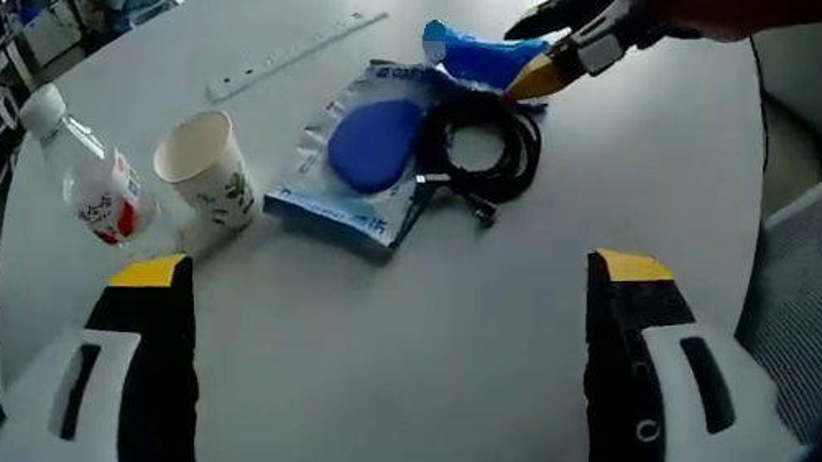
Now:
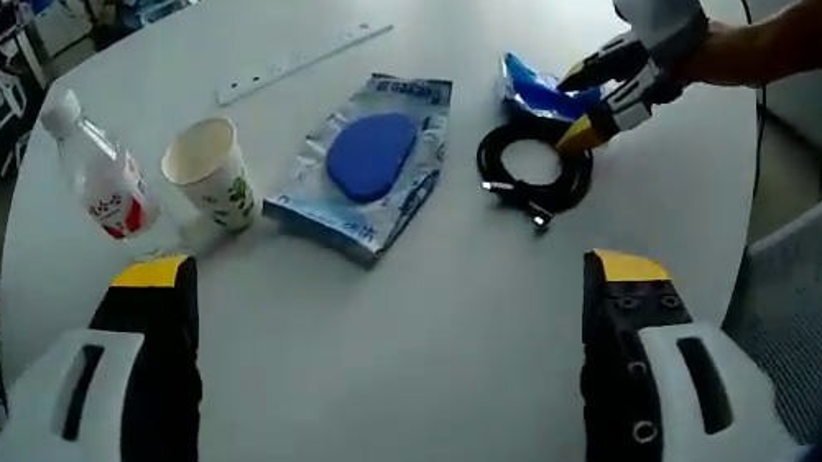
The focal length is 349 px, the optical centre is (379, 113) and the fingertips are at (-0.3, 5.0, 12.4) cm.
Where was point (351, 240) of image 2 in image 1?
[361, 234]
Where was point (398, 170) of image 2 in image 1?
[406, 157]
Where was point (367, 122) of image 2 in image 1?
[369, 110]
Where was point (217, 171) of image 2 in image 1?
[213, 167]
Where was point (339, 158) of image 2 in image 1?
[341, 148]
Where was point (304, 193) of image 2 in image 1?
[307, 186]
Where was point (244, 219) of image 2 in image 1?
[244, 217]
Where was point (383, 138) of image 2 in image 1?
[388, 126]
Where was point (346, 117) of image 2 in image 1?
[345, 106]
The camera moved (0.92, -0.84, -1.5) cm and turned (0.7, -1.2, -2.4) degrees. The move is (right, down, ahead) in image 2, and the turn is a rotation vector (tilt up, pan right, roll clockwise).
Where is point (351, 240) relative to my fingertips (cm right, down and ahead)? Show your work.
In image 1: (361, 234)
Lens distortion: too large to triangulate
Depth: about 24.3 cm
Right of the camera: about -2.1 cm
Down from the camera: about 9.3 cm
Offset = (right, down, depth) - fingertips = (-2.1, 9.3, 24.3) - (-0.3, 5.0, 12.4) = (-1.8, 4.3, 11.9) cm
If I closed now, would that point be between the fingertips? no
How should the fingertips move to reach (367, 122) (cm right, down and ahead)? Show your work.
In image 1: (369, 110)
Lens distortion: small
Without the rotation = (369, 110) rotated by (-0.7, 1.2, 2.4) degrees = (376, 114)
Parallax in x = 376 - 367 = 9 px, too small to triangulate
Depth: about 35.3 cm
Right of the camera = (x - centre x) * depth / focal length = (367 - 379) * 35.3 / 349 = -1.2 cm
Down from the camera = (y - centre y) * depth / focal length = (122 - 113) * 35.3 / 349 = 0.9 cm
Offset = (right, down, depth) - fingertips = (-1.2, 0.9, 35.3) - (-0.3, 5.0, 12.4) = (-0.9, -4.1, 22.9) cm
If I closed now, would that point be between the fingertips? no
